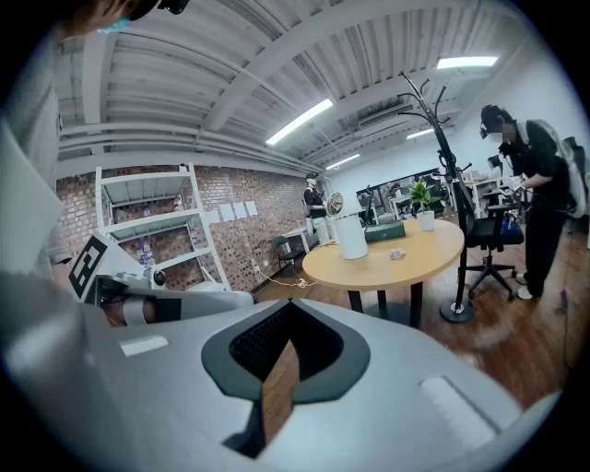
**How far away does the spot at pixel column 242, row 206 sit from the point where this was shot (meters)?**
2.51

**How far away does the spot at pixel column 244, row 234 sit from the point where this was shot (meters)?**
2.43

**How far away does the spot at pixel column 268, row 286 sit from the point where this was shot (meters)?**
2.41

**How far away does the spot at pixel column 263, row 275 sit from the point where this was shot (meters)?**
2.54

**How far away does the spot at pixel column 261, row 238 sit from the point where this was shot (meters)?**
2.72

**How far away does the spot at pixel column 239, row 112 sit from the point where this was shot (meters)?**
1.76

